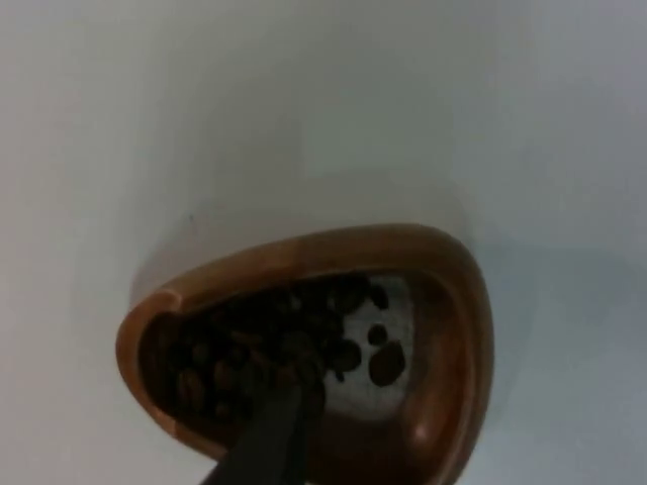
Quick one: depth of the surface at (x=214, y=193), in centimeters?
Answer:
16.6 centimeters
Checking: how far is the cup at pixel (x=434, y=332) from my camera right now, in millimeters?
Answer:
158 millimeters
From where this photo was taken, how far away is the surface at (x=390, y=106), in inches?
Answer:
6.4 inches
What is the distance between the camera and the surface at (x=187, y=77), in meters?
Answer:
0.161 meters
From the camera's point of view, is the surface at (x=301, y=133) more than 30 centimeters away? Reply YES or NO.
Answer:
NO
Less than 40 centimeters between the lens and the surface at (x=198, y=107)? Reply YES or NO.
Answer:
YES
